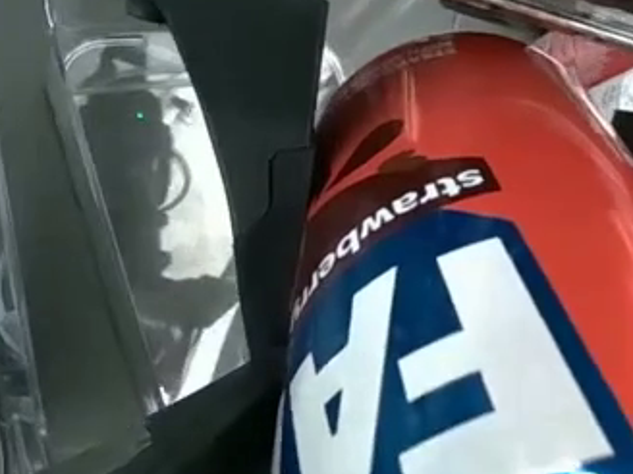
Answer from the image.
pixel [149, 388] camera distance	30 cm
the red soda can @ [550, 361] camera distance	6 cm
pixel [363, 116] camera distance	10 cm
